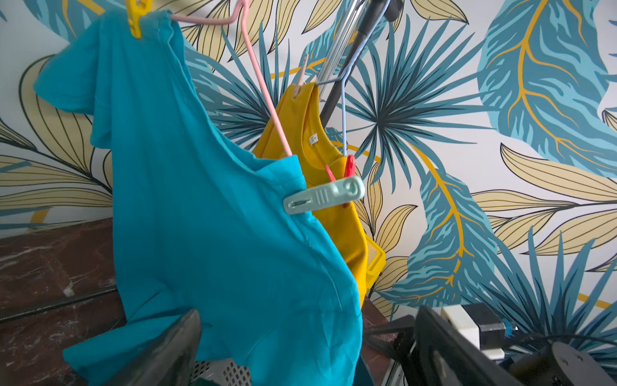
What's the sideways correction so the jaws line up with the turquoise shirt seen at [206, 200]?
Left 11.1 cm

How far ahead of the fingertips is the turquoise shirt, measured along the gripper's pointing direction?
14.6 cm

